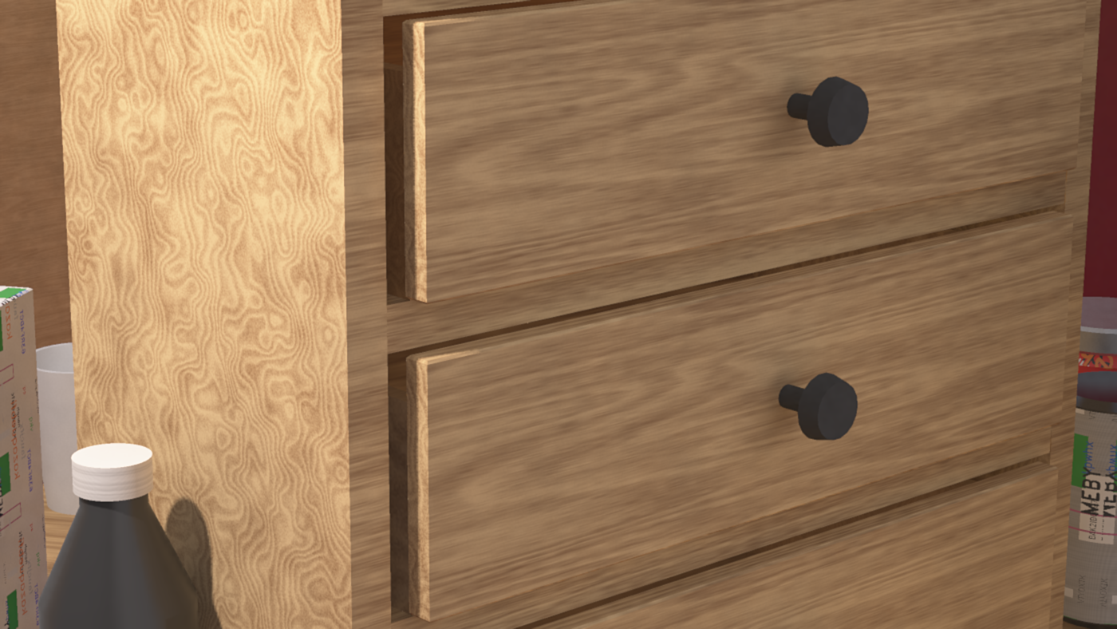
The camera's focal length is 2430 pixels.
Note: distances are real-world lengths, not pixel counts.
> how far away is the point at (1104, 342) from the point at (1047, 455)
Answer in a sentence.
A straight line from the point at (1047, 455) to the point at (1104, 342) would be 6.5 inches long.
> how far away is the point at (148, 619) from the point at (538, 331)
Answer in a sentence.
A straight line from the point at (538, 331) to the point at (148, 619) would be 7.1 inches long.
> how far away is the point at (838, 594) from the point at (863, 323)
Answer in a sentence.
A straight line from the point at (863, 323) to the point at (838, 594) would be 4.7 inches long.
> Please compare the point at (1104, 342) and the point at (838, 594) and say which is nearer to the camera. Answer in a sentence.
Between the point at (1104, 342) and the point at (838, 594), the lens is nearest to the point at (838, 594).
> Range to the point at (863, 323)? Answer in a sentence.
The point at (863, 323) has a depth from the camera of 40.1 inches.
